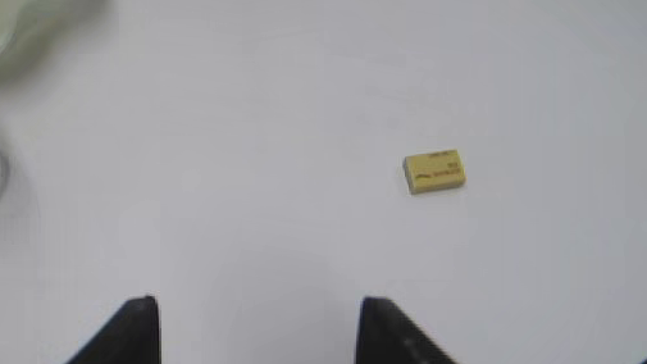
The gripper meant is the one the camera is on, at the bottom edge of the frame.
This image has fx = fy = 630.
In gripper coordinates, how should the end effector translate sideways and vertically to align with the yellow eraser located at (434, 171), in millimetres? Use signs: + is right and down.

110, 58

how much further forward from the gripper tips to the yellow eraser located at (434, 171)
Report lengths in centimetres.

25.4

